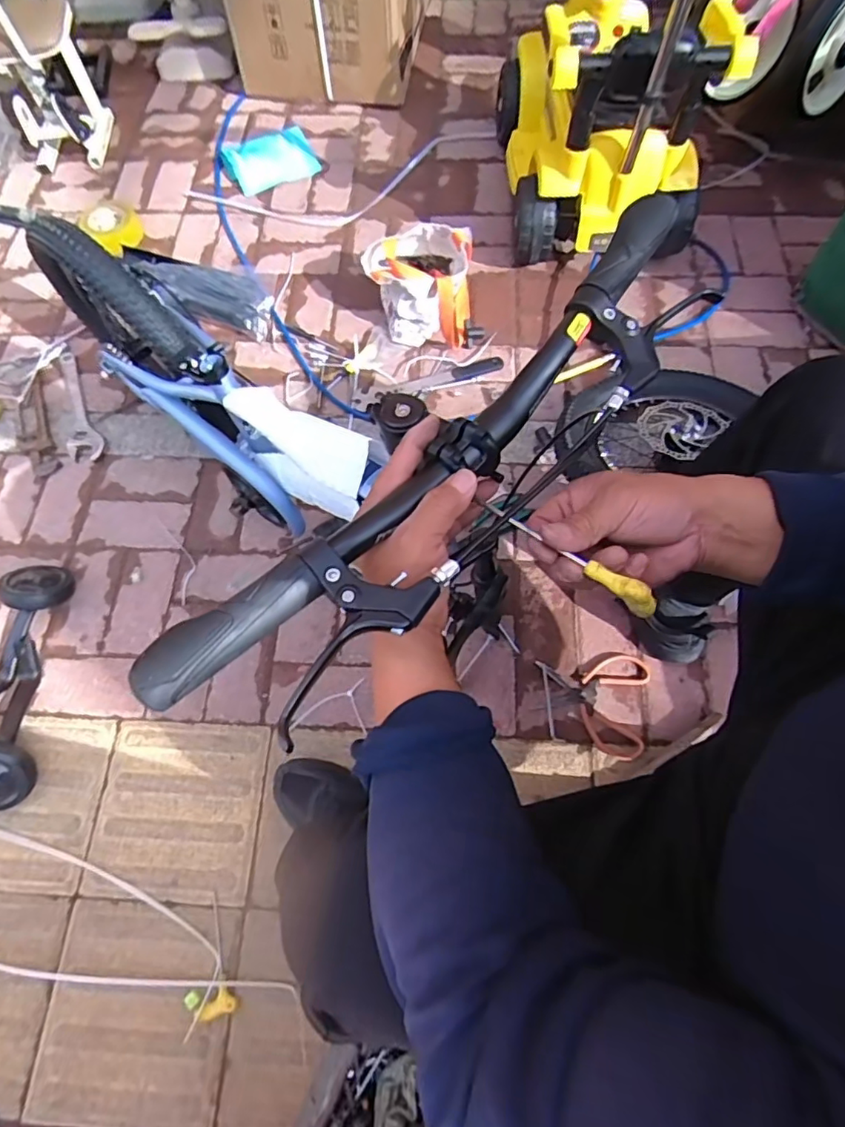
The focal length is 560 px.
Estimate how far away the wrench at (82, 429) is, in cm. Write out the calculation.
Opposite edges: (70, 350), (80, 462)
Physical span parallel to the image plane: about 22.7 cm
Apparent span = sqrt((80 - 70)^2 + (462 - 350)^2) = 112 px
Depth = focal length * physical span / apparent span = 560 * 22.7 / 112 = 113.5 cm
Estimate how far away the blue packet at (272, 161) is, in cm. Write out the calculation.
Opposite edges: (227, 175), (312, 147)
Physical span parallel to the image plane: about 21.9 cm
Apparent span = sqrt((312 - 227)^2 + (175 - 147)^2) = 89 px
Depth = focal length * physical span / apparent span = 560 * 21.9 / 89 = 137.8 cm
